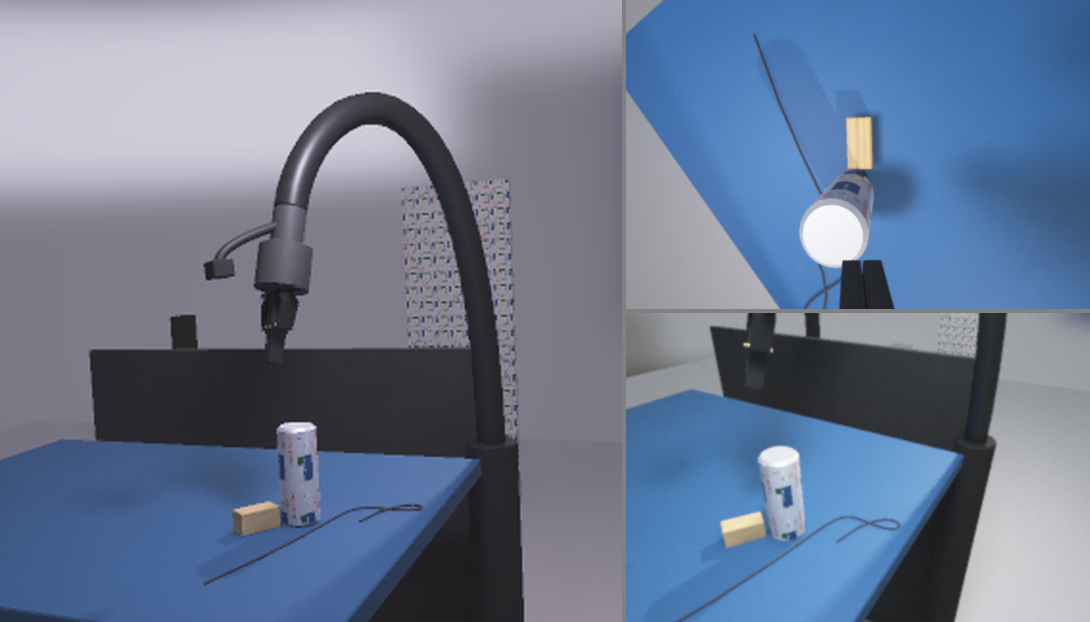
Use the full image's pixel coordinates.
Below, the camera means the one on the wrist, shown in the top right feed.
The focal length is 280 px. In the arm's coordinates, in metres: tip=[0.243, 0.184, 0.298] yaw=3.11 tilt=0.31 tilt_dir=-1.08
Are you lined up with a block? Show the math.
Block: pixel (859, 142)
Where the gripper would land: (875, 180)
Gap right in the image: about -0.016 m
Gap up in the image: about 0.047 m
Image right, in the arm's axes = (cos(yaw), sin(yaw)) = (cos(3.11), sin(3.11)) = (-1.000, 0.032)
Image up, in the arm's axes = (-sin(yaw), cos(yaw)) = (-0.032, -1.000)
Move = gap right * image right + gap up * image up = -0.016 * (-1.000, 0.032) + 0.047 * (-0.032, -1.000) = (0.014, -0.048) m
New position = tip + move = (0.243, 0.184) + (0.014, -0.048) = (0.257, 0.136) m
Distance to move = sqrt(0.014^2 + (-0.048)^2) = 0.050 m
Lined up (within 0.02 m)? 0.050 >= 0.02, so no
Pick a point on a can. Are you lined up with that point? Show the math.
Can: pixel (839, 220)
Where the gripper would land: (875, 180)
Gap right in the image: about -0.023 m
Gap up in the image: about -0.005 m
Image right, in the arm's axes = (cos(yaw), sin(yaw)) = (cos(3.11), sin(3.11)) = (-1.000, 0.032)
Image up, in the arm's axes = (-sin(yaw), cos(yaw)) = (-0.032, -1.000)
Move = gap right * image right + gap up * image up = -0.023 * (-1.000, 0.032) + (-0.005) * (-0.032, -1.000) = (0.023, 0.004) m
New position = tip + move = (0.243, 0.184) + (0.023, 0.004) = (0.266, 0.188) m
Distance to move = sqrt(0.023^2 + 0.004^2) = 0.023 m
Lined up (within 0.02 m)? 0.023 >= 0.02, so no
